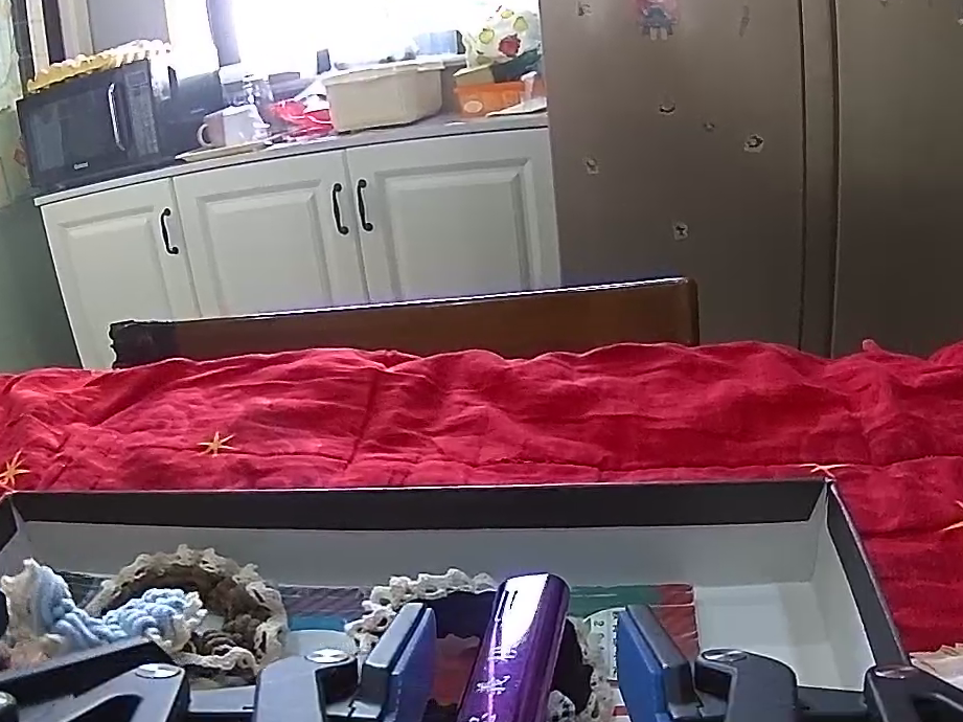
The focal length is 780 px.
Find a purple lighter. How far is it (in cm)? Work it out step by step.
Pixel: (501, 715)
Edges: (465, 690), (545, 717)
Apparent size = sqrt((545 - 465)**2 + (717 - 690)**2) = 84 px
True size ~ 2.0 cm
Depth = focal length * true size / apparent size = 780 * 2.0 / 84 = 18.6 cm
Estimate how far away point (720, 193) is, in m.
1.15
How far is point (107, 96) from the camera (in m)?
1.55
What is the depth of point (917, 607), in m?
0.23
